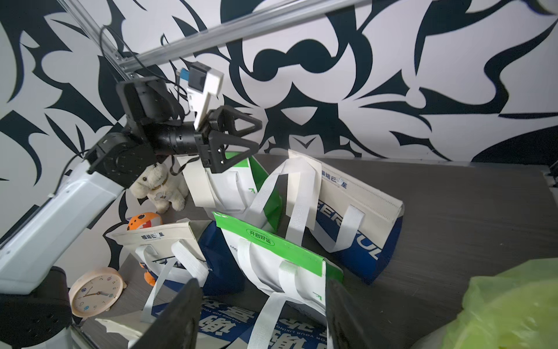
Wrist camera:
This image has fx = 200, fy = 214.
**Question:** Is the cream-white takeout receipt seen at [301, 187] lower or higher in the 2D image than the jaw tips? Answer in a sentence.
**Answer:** The cream-white takeout receipt seen at [301, 187] is higher in the 2D image.

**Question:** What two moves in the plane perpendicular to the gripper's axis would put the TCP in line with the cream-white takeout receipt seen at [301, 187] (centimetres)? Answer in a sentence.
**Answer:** In the tool frame, pointing the fingers straight at the cream-white takeout receipt seen at [301, 187] calls for a shift of 5.3 centimeters right and 7.4 centimeters down.

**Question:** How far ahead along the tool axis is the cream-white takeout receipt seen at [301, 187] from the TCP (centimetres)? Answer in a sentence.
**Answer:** The gripper's remaining advance to be level with the cream-white takeout receipt seen at [301, 187] is 22.3 centimeters.

